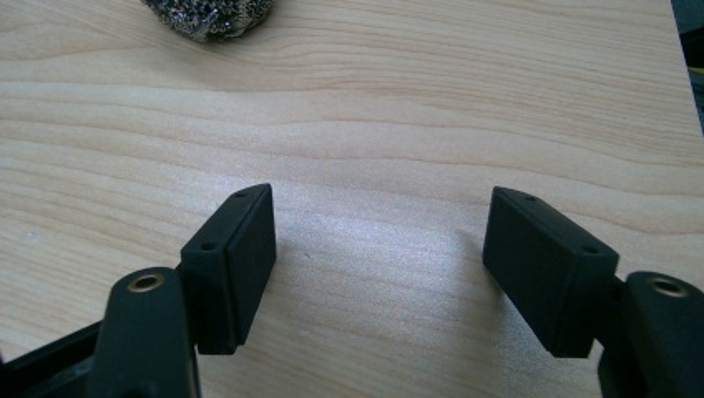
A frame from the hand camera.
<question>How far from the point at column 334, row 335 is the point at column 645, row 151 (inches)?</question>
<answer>Around 5.0in</answer>
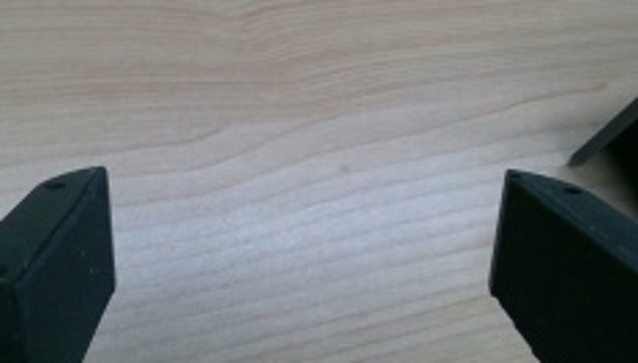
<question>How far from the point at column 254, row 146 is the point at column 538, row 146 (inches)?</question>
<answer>Around 4.1in</answer>
